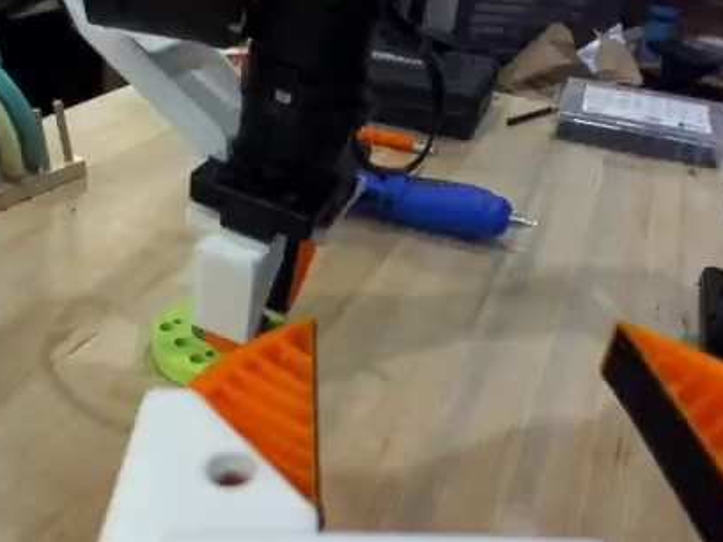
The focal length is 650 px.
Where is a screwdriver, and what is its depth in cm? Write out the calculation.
Pixel: (463, 211)
Edges: (442, 233), (450, 182)
Apparent span = sqrt((450 - 442)^2 + (233 - 182)^2) = 52 px
Physical span: about 4.5 cm
Depth = focal length * physical span / apparent span = 650 * 4.5 / 52 = 56.2 cm
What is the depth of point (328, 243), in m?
0.562
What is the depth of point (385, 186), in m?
0.576
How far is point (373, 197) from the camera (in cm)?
58.2
